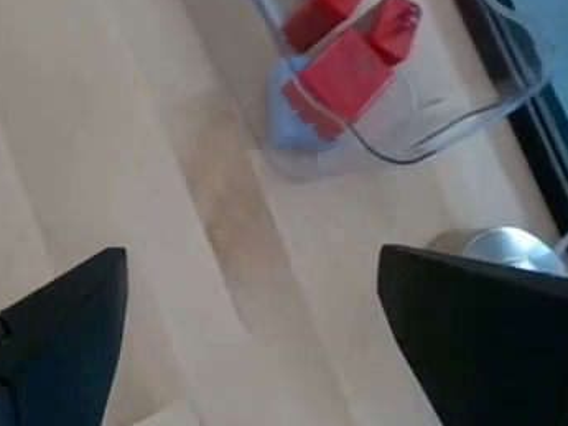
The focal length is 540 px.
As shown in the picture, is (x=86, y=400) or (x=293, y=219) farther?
(x=293, y=219)

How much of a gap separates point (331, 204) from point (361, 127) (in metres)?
0.066

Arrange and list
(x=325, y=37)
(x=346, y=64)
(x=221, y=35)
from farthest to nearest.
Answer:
(x=325, y=37) > (x=221, y=35) > (x=346, y=64)

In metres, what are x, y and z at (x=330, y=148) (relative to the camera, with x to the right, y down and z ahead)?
(0.032, -0.046, 0.388)

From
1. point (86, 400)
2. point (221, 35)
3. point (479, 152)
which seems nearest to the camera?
point (86, 400)

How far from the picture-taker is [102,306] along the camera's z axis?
86mm

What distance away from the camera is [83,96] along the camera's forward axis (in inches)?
12.27

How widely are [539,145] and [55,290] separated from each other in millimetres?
461

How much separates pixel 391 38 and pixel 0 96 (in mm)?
246

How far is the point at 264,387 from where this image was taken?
0.338m

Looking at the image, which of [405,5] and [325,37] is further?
[325,37]

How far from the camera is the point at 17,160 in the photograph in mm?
289

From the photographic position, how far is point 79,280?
0.084 meters

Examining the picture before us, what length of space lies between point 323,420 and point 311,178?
0.157 meters

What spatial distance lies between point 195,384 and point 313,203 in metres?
0.142

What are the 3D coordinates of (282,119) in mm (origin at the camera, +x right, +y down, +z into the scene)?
(-2, -62, 353)

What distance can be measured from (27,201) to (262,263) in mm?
150

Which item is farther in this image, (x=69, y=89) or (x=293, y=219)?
(x=293, y=219)

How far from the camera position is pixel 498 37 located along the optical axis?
1.519 feet

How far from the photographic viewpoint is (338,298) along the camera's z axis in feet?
1.219

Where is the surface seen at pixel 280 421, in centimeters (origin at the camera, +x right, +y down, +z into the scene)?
(-0.3, 12.8, 33.9)

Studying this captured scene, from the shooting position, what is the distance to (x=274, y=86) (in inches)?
14.21

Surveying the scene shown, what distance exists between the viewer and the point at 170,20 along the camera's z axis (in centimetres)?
34.6
